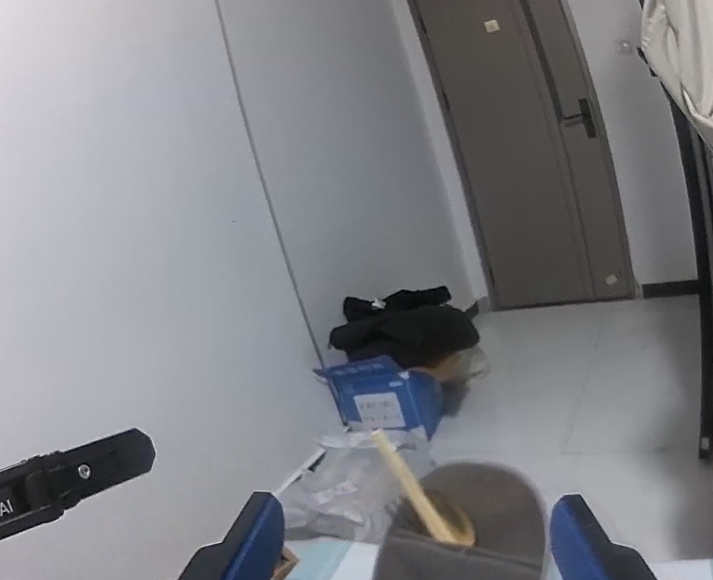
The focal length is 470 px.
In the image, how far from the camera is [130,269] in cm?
103.0

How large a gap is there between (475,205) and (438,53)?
0.929 metres

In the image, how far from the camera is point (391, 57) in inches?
89.68

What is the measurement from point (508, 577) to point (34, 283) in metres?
1.011

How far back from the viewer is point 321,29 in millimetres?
1803

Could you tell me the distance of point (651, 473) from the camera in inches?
35.73

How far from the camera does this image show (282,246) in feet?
4.795

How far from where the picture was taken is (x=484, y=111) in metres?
2.374

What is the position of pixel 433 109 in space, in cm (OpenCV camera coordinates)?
(39.9, -102.8, 247.7)

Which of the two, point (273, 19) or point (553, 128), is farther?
point (553, 128)

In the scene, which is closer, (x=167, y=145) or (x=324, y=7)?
(x=167, y=145)

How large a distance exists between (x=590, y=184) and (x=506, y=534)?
2.348m

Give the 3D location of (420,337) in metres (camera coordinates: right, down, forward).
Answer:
(0.191, 0.139, 1.373)

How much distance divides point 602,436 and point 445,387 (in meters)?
0.755

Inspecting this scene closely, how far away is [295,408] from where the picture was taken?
138.0cm

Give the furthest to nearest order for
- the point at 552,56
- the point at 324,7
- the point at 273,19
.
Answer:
the point at 552,56 > the point at 324,7 > the point at 273,19

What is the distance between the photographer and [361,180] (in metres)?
1.890

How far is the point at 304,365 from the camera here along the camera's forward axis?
1.449m

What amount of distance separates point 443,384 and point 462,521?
1.632 m

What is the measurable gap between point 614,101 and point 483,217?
0.992 metres

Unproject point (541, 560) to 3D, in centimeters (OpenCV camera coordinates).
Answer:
(9.1, 13.3, 19.1)

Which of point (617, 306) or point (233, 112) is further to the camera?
point (617, 306)

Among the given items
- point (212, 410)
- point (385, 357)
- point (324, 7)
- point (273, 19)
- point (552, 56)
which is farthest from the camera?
point (552, 56)
